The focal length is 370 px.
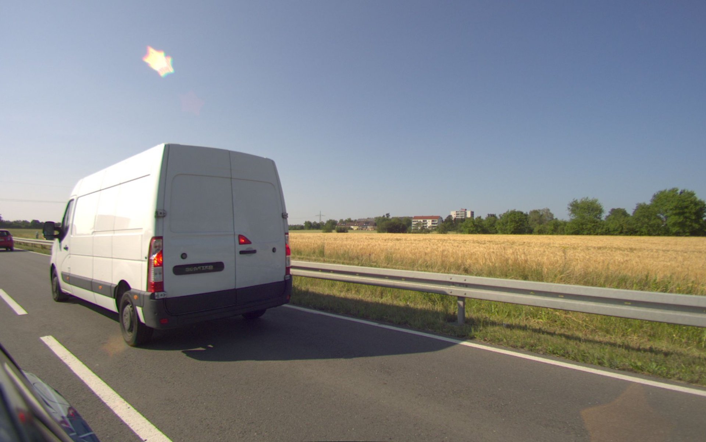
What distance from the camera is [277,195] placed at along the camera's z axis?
3590 millimetres

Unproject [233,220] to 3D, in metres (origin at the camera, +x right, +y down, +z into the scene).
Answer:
(-1.00, 0.00, 3.22)

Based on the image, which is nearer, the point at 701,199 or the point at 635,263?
the point at 635,263

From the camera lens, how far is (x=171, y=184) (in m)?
3.83

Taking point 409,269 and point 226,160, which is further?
point 409,269

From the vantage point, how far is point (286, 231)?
360cm

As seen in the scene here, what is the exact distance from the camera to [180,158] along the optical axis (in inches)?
149

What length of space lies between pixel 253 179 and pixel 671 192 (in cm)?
10365

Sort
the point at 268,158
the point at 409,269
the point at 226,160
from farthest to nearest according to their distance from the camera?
the point at 409,269
the point at 268,158
the point at 226,160

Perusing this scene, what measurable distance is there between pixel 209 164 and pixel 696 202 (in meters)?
102

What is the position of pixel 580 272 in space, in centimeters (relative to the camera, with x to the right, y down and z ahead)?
(717, 158, 1129)

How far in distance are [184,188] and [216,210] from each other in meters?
0.79

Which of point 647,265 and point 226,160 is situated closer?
point 226,160

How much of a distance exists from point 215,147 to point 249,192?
477mm

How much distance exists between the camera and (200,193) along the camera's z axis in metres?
3.25

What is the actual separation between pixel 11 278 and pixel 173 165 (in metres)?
11.6

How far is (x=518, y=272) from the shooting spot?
12.2 metres

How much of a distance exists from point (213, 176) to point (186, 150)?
0.82m

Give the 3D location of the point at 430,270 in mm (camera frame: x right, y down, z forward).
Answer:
(1255, 745, 5544)

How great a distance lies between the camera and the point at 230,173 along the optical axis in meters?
3.25

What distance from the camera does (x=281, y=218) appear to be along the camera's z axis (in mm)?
3585

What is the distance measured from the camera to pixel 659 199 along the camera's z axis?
79084 millimetres

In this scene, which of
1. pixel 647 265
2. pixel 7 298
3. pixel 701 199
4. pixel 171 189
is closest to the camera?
pixel 171 189
